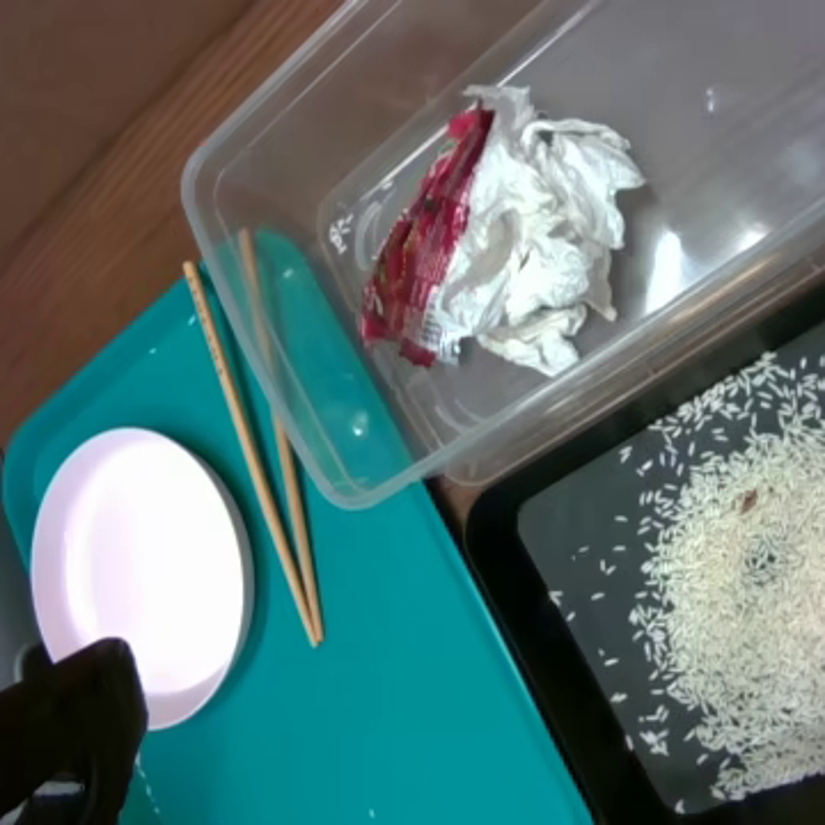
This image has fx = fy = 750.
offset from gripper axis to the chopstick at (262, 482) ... Left: 136 mm, down: 147 mm.
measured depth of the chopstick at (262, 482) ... 433 mm.
